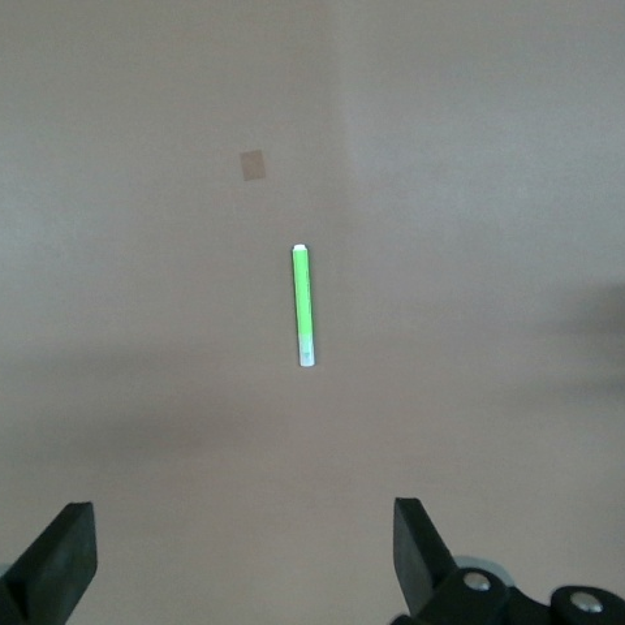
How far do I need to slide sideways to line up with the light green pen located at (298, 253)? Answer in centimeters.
Right 3.1 cm
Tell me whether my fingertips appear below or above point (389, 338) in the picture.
Below
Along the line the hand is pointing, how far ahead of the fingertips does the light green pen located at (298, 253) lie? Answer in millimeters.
387 mm
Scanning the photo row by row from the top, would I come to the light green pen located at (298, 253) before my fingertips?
Yes
